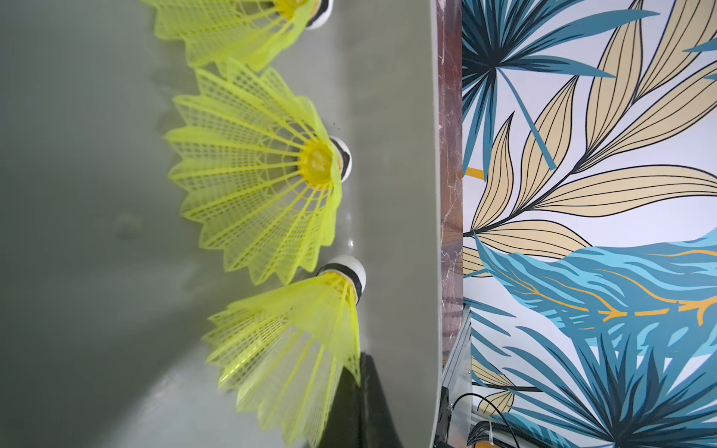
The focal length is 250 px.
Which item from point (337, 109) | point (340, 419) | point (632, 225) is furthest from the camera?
point (632, 225)

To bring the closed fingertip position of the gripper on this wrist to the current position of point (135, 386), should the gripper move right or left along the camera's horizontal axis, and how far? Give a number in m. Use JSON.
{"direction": "left", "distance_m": 0.074}

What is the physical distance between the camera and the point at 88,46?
70mm

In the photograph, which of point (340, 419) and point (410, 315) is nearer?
point (340, 419)

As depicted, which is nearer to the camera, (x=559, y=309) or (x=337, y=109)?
(x=337, y=109)

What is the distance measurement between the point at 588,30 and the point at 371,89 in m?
0.450

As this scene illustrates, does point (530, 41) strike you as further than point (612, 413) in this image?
No

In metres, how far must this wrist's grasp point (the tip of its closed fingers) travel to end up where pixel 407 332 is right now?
0.086

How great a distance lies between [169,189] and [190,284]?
0.034 meters

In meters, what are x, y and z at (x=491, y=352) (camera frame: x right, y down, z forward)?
(0.311, 0.283, 0.583)

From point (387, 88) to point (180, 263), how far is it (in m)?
0.130

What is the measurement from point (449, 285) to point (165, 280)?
41.0 cm

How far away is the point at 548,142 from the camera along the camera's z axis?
431 millimetres

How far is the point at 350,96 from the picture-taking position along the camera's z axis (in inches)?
6.12

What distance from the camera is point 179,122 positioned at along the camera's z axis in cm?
8.8

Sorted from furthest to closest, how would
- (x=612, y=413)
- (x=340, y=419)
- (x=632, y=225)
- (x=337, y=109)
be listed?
(x=612, y=413), (x=632, y=225), (x=337, y=109), (x=340, y=419)

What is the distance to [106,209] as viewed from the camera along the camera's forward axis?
2.96 inches

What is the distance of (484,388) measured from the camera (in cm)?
61.8

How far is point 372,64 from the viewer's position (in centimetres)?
14.5

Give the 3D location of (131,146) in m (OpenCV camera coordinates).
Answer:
(-0.071, -0.022, 0.079)

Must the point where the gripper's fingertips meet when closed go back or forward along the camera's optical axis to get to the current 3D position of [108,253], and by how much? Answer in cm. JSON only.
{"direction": "back", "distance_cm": 1.9}

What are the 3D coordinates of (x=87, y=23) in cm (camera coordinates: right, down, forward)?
(-7.5, -5.2, 6.9)

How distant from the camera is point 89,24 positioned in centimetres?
7.0

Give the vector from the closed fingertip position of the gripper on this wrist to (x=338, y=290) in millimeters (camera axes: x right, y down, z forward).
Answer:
(-9, -20, 28)

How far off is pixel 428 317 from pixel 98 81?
0.178m

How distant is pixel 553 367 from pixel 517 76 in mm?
536

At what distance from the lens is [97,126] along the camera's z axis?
72 mm
